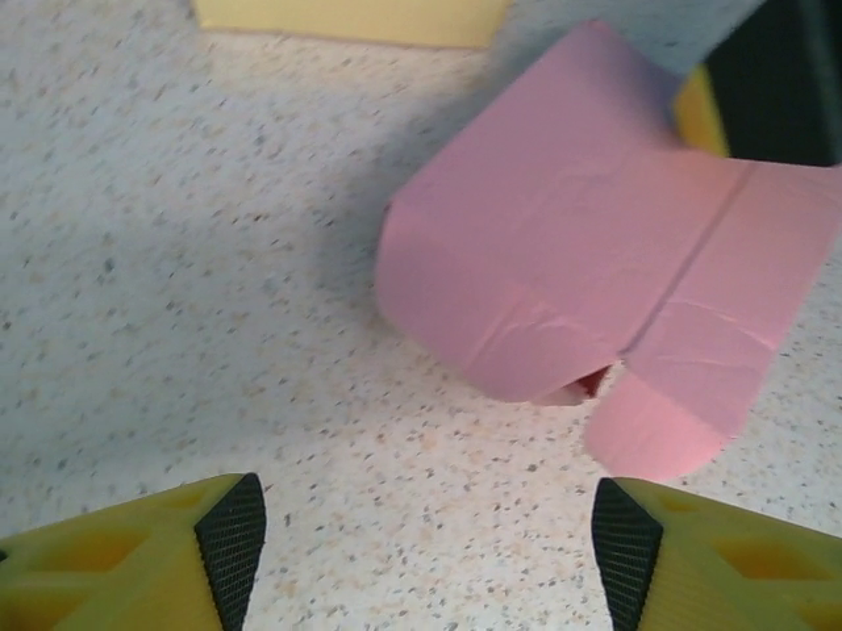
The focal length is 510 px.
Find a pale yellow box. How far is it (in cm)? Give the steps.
Pixel: (416, 23)
Opposite edges: (199, 23), (500, 23)
Size in the image = 500 - 199 = 301 px
Real size ≈ 14.8 cm
Distance from the camera = focal length * real size / size in the image = 510 * 14.8 / 301 = 25.1 cm
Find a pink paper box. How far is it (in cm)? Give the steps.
Pixel: (566, 243)
Opposite edges: (445, 149), (773, 351)
Size in the image = sqrt((773 - 445)^2 + (351 - 149)^2) = 385 px
Real size ≈ 13.8 cm
Distance from the camera = focal length * real size / size in the image = 510 * 13.8 / 385 = 18.3 cm
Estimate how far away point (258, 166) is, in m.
0.232
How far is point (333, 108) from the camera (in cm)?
24.8
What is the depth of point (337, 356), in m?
0.217
